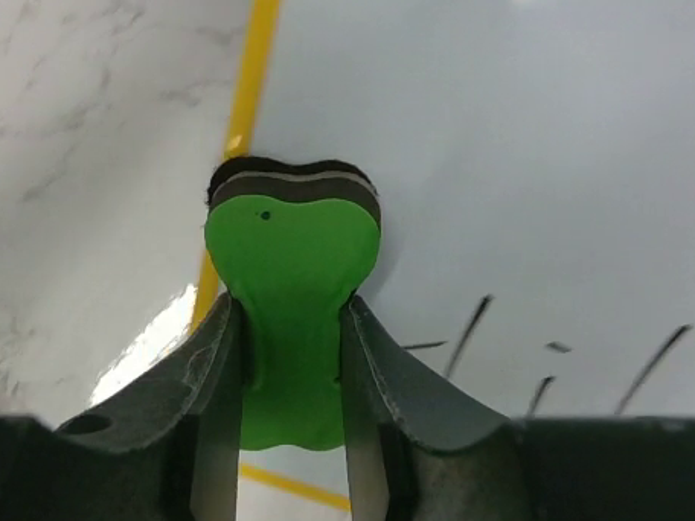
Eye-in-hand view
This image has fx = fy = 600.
12 centimetres — is the point at [194, 98] closer than that to the camera? Write 1 for yes and 0 for no. -> 0
30 centimetres — is the point at [60, 319] closer than that to the camera? Write 1 for yes and 0 for no. -> 1
10 centimetres — is the point at [451, 346] closer than that to the camera? Write 1 for yes and 0 for no. -> 0
6.9 centimetres — is the point at [369, 290] closer than that to the camera? Write 1 for yes and 0 for no. -> 0
2.5 centimetres — is the point at [561, 428] closer than that to the camera? Write 1 for yes and 0 for no. -> 0
30 centimetres — is the point at [592, 73] closer than that to the camera? Write 1 for yes and 0 for no. -> 1
